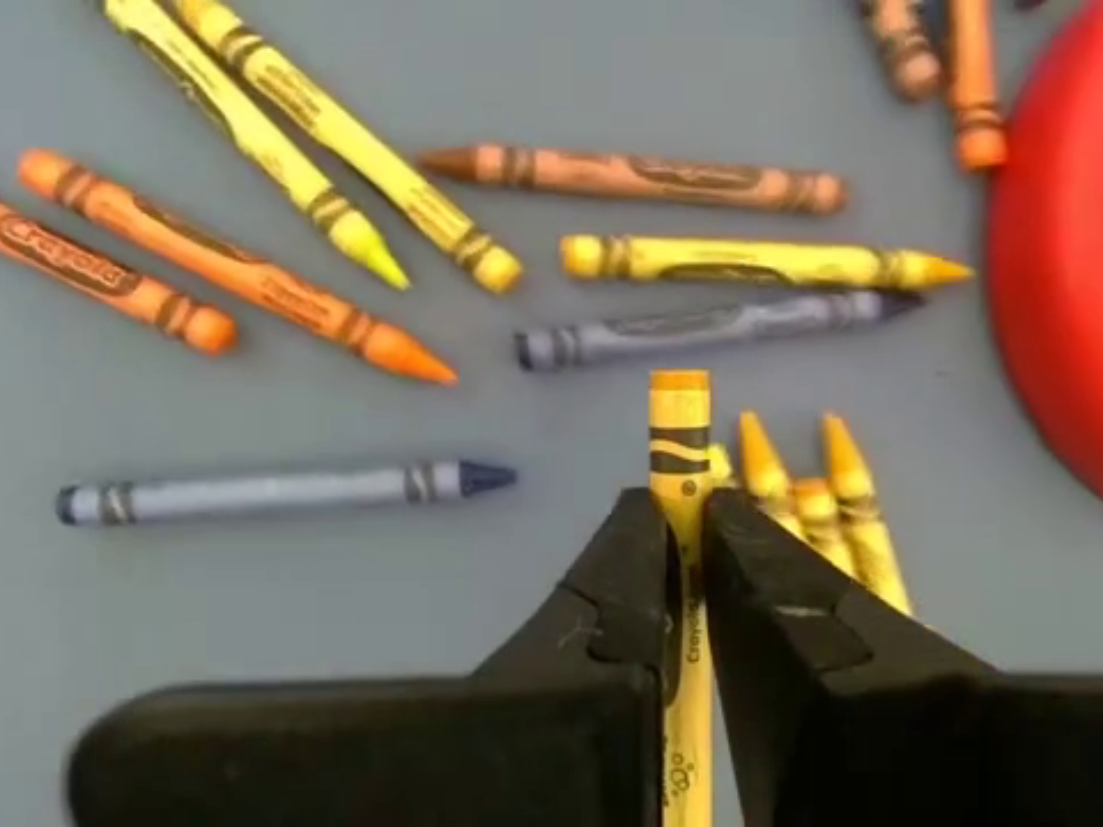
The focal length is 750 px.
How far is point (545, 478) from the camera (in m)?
0.16
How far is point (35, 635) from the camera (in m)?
0.15
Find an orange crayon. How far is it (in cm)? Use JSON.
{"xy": [63, 182], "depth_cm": 14.5}
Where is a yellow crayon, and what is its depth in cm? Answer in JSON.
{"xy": [603, 256], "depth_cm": 15.7}
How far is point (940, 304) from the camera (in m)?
0.17
